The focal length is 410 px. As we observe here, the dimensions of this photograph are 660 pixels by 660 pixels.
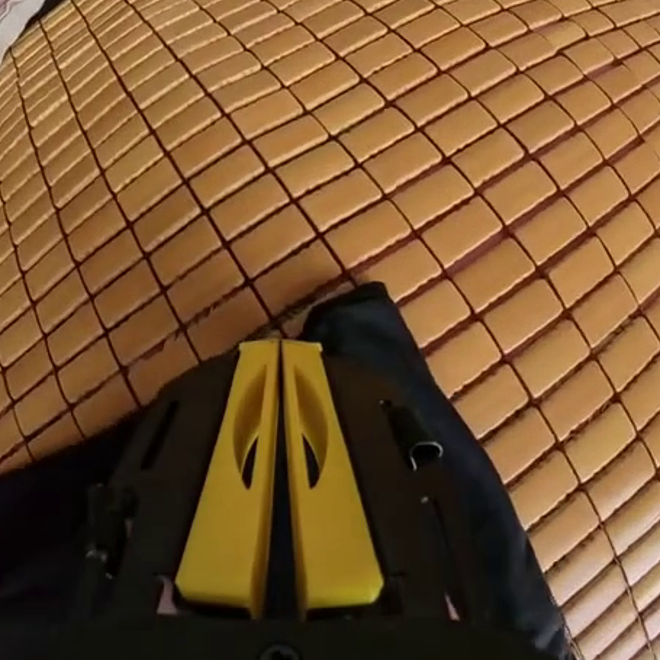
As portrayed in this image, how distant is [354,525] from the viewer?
0.067m

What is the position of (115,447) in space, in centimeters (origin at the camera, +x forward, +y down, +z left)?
(16.0, 5.2, 9.5)

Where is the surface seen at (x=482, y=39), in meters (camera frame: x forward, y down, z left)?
(0.178, -0.152, -0.084)

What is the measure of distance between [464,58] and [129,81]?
186 mm

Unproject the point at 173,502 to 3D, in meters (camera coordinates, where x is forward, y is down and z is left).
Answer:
(0.066, 0.031, 0.028)

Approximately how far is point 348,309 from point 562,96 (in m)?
0.156

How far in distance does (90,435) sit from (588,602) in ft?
0.751

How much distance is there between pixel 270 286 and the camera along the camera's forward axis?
0.532ft

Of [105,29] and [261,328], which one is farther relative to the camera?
[105,29]

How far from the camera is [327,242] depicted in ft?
0.539

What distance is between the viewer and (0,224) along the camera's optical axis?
18.7 centimetres

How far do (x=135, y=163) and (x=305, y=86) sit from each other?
0.093 m

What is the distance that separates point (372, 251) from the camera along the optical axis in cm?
16.1

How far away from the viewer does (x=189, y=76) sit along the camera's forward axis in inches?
7.48

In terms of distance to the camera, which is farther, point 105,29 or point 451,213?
point 105,29

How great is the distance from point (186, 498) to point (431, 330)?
113 mm

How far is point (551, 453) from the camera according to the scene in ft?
0.469

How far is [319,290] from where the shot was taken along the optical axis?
0.523 ft

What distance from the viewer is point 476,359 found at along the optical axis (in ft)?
0.498

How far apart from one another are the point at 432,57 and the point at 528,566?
0.760ft
